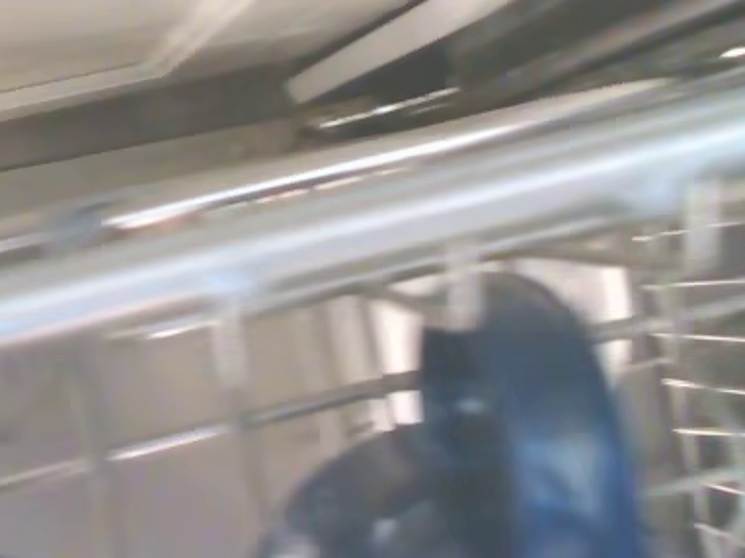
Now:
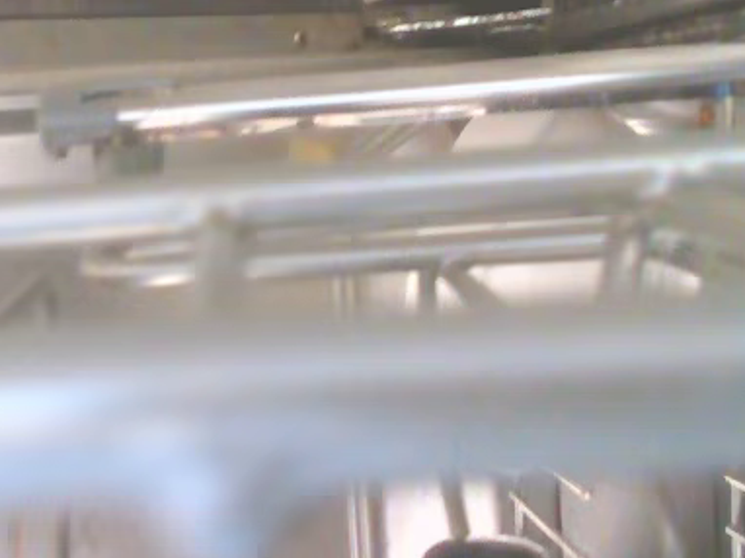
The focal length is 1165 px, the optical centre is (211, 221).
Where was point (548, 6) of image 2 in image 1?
[452, 86]
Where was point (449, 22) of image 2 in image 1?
[371, 112]
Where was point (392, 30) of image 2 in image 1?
[323, 126]
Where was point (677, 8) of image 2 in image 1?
[561, 72]
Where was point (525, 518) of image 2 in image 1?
hidden
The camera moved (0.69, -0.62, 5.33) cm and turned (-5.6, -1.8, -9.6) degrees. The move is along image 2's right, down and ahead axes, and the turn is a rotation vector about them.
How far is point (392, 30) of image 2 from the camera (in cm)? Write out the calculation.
Same point in image 1: (323, 126)
Lens distortion: small
With the camera's turn undone = (323, 126) rotated by (5.6, 1.8, 9.6) degrees = (386, 34)
Disparity in x = 386 - 392 = -6 px, too small to triangulate
Depth by eye ≈ 54.1 cm
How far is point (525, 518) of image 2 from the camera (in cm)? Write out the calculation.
Same point in image 1: hidden, so can't triangulate
Depth by eye ≈ 54.4 cm
